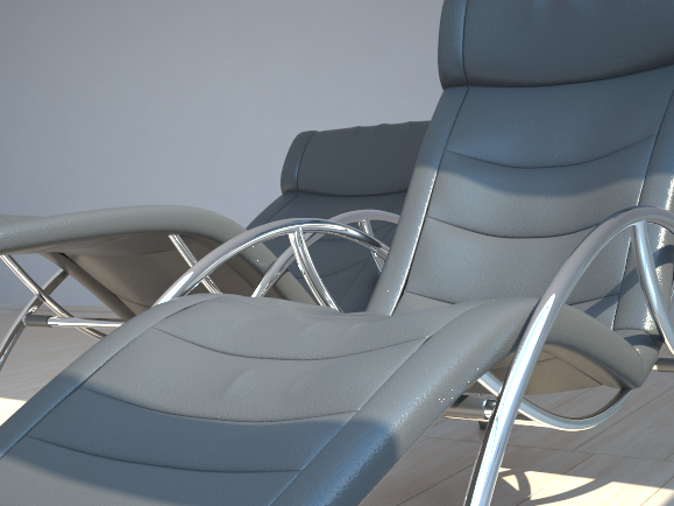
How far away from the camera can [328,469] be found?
119cm

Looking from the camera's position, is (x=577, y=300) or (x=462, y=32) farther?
(x=462, y=32)

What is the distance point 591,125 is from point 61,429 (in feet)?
4.86

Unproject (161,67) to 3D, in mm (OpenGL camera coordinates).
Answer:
(-1094, 1153, -6564)

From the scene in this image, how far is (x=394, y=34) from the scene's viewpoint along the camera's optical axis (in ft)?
18.4

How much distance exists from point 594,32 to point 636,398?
4.43ft

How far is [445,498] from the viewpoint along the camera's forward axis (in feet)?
7.80

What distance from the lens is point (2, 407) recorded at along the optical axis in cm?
382

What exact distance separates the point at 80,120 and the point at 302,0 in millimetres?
1942

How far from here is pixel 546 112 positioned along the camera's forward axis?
2533 mm

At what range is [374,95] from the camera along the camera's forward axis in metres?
5.70

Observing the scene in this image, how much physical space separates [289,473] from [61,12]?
6352 mm

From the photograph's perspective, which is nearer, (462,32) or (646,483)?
(646,483)

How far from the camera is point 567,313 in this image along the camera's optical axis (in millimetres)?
1612

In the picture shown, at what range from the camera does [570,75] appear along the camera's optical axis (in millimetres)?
2554

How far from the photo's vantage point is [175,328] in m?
1.72

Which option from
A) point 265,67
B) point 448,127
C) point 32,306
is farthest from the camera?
point 265,67

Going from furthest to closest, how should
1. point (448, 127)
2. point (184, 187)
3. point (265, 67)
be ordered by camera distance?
point (184, 187), point (265, 67), point (448, 127)

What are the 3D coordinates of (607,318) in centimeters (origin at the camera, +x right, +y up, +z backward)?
(55, -13, -207)

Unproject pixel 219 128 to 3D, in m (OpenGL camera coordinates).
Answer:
(-0.71, 0.75, -6.34)

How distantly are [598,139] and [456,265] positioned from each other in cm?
44

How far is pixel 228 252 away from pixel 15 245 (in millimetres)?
403
